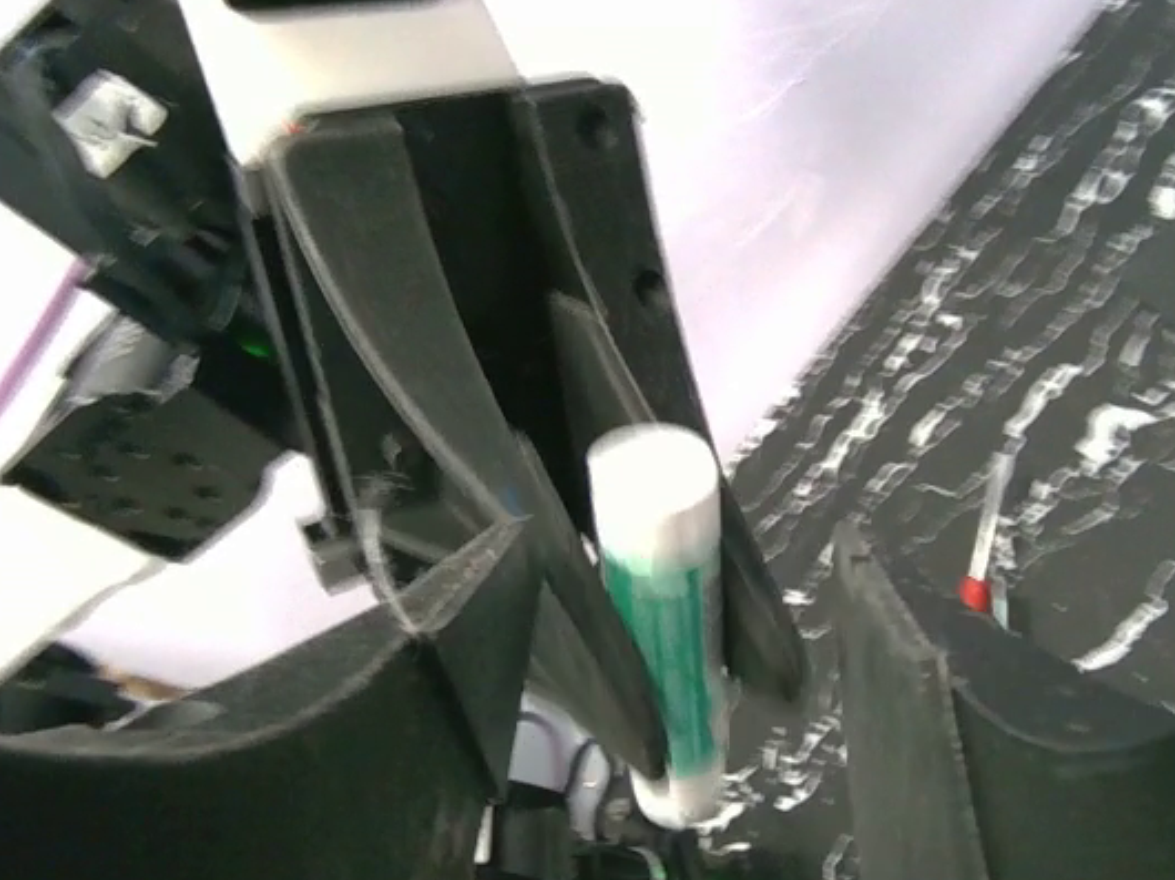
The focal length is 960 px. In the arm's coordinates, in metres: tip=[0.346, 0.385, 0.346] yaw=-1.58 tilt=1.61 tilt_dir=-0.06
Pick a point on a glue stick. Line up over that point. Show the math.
Glue stick: at (655, 471)
Spot straight below the gripper: (680, 540)
Offset right in the picture: about 0.004 m
Offset up in the picture: about 0.007 m
Picture right, in the arm's axes = (cos(yaw), sin(yaw)) = (cos(-1.58), sin(-1.58)) = (-0.009, -1.000)
Picture up, in the arm's axes = (-sin(yaw), cos(yaw)) = (1.000, -0.009)
Move = offset right * picture right + offset up * picture up = 0.004 * (-0.009, -1.000) + 0.007 * (1.000, -0.009) = (0.007, -0.004) m
Goal = tip + move = (0.346, 0.385) + (0.007, -0.004) = (0.353, 0.381) m
Length of the move = sqrt(0.007^2 + (-0.004)^2) = 0.008 m
Lined up to begin with (within 0.02 m)? 0.008 < 0.02, so yes
